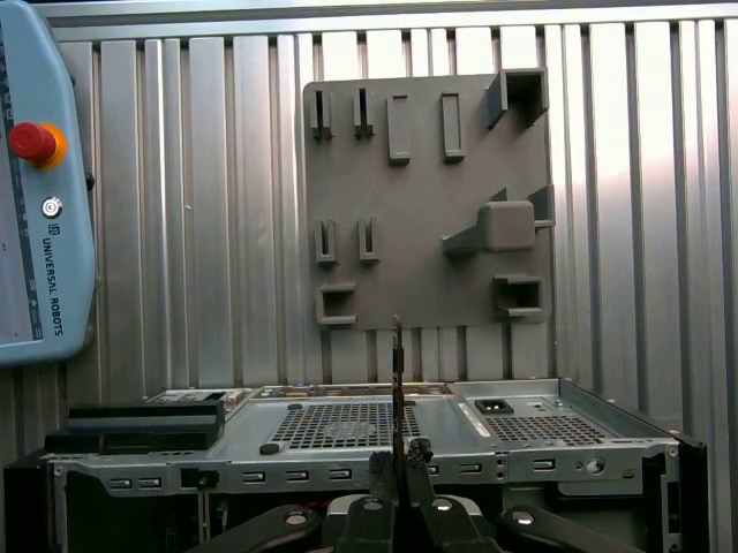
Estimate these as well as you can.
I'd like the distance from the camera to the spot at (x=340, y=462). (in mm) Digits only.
231
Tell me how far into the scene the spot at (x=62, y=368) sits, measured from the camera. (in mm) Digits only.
401
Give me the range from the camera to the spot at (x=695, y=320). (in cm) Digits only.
39.6
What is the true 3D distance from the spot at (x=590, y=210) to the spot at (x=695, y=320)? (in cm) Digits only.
13.4
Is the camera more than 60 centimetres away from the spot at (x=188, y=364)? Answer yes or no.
no
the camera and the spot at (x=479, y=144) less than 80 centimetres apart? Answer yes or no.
yes
